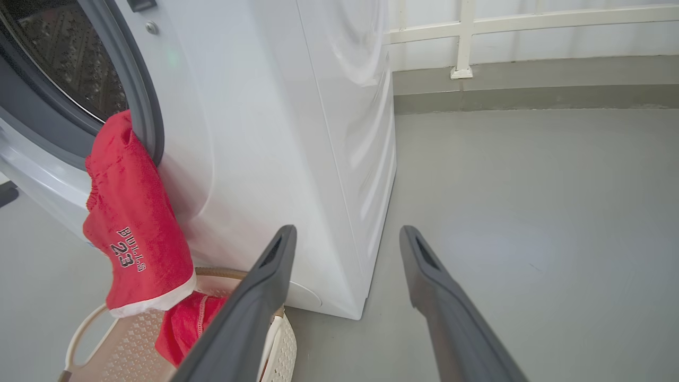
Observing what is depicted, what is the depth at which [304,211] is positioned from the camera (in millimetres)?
266

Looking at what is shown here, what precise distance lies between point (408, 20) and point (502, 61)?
427mm

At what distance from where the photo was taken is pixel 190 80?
21.1 cm

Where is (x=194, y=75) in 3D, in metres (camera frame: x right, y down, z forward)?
(-0.106, -0.101, 0.190)

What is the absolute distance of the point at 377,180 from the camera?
0.506m

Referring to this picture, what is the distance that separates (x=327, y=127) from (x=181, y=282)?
0.279 m

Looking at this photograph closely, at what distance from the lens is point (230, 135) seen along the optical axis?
0.219m

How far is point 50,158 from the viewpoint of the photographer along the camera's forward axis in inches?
14.87

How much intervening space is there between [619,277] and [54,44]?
43.74 inches

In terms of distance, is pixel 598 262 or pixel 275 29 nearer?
pixel 275 29

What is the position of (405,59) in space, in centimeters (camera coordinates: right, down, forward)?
(29.2, -66.5, 111.6)

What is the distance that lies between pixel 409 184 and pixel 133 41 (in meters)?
0.636

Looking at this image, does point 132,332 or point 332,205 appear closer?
point 332,205

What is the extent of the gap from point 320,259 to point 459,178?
54.0 centimetres

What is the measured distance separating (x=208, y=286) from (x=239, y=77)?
1.257 feet

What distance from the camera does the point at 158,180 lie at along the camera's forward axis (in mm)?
303

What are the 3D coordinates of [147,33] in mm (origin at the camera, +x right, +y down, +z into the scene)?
(-148, -139, 194)

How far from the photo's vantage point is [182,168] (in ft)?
0.992

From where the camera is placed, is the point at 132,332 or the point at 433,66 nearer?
the point at 132,332

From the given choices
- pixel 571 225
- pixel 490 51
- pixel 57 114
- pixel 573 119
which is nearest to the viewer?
pixel 57 114

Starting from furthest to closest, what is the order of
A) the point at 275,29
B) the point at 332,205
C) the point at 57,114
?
the point at 57,114, the point at 332,205, the point at 275,29

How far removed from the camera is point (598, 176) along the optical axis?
61.3cm

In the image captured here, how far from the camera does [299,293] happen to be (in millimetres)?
422
